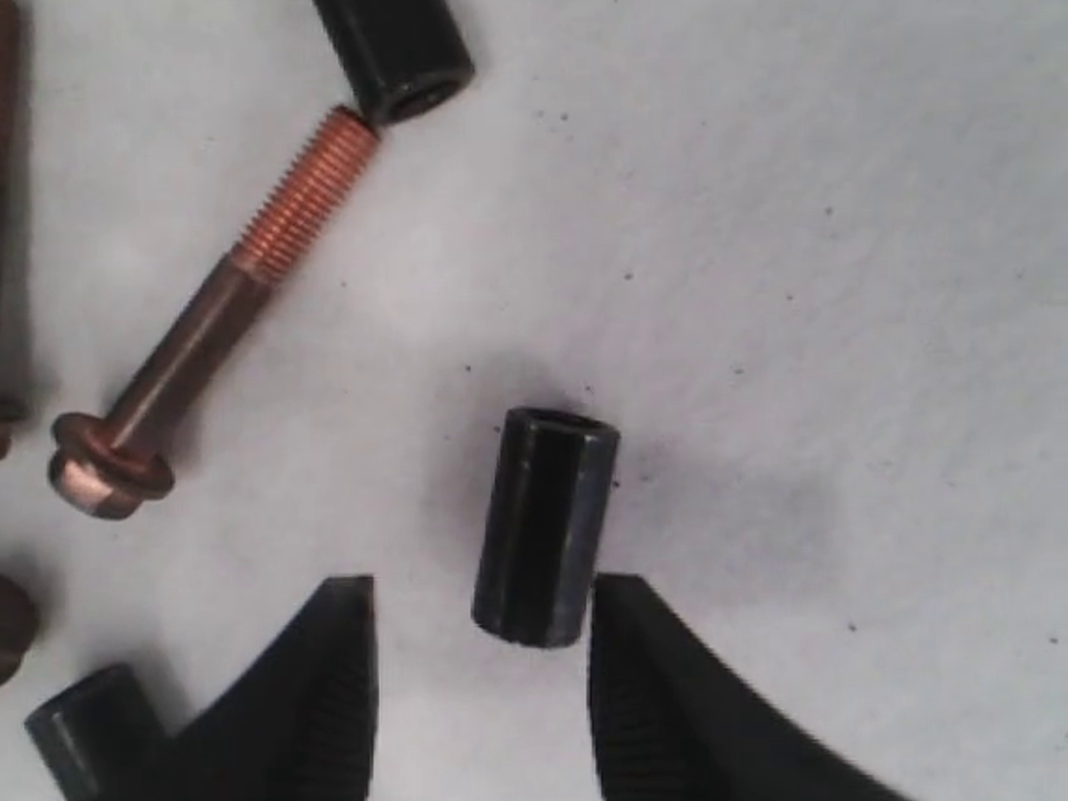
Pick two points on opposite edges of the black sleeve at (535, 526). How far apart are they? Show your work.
Actual size ≈ 1.6 cm
Edge pixels: (488, 518), (600, 538)
Size in the image = √((600 - 488)² + (538 - 518)²) = 114 px
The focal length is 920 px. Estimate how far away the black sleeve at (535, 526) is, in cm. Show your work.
Depth = focal length × actual size / size in the image = 920 × 1.6 / 114 = 12.9 cm
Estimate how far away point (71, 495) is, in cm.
13.9
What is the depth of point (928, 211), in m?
0.14
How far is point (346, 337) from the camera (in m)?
0.15
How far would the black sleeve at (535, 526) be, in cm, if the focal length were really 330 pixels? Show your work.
Depth = focal length × actual size / size in the image = 330 × 1.6 / 114 = 4.6 cm
